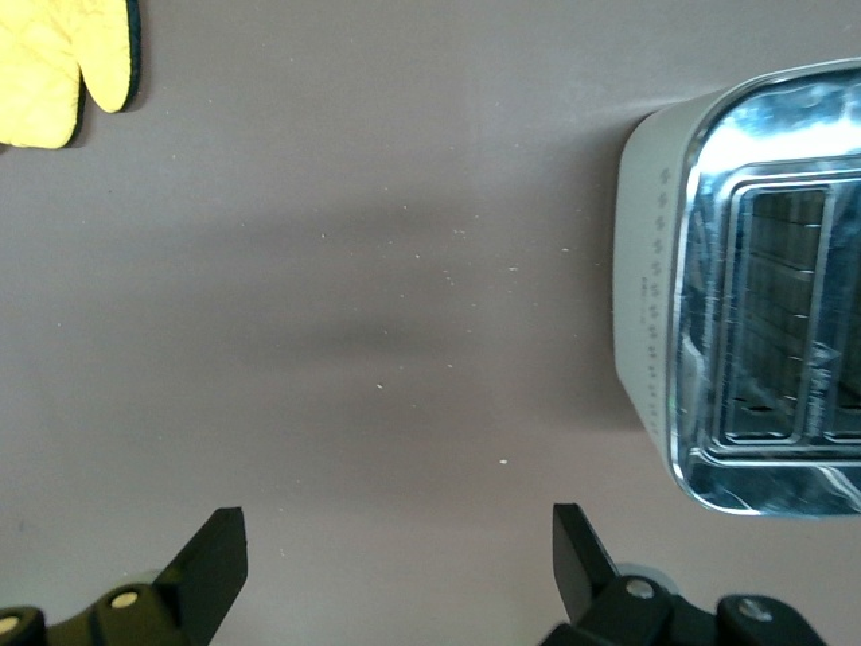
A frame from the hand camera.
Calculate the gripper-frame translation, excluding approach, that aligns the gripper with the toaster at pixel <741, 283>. right by 0.17 m, up by 0.07 m
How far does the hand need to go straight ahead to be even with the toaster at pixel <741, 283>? 0.11 m
